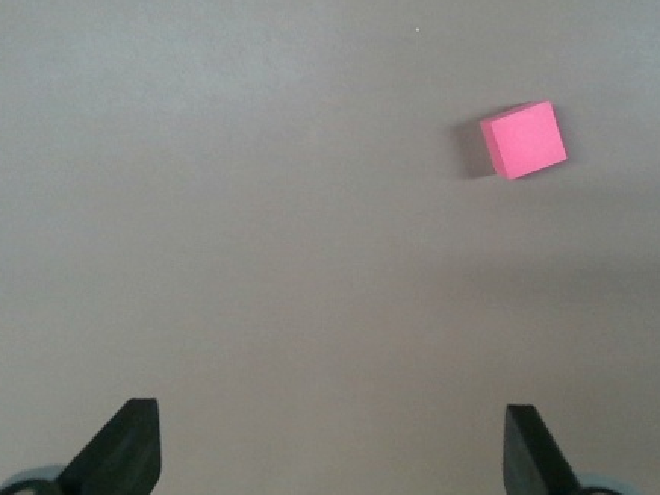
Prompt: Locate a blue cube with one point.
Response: This image doesn't seem to have a blue cube in it.

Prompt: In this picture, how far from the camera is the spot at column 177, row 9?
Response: Around 60 cm.

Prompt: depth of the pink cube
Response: Around 55 cm.

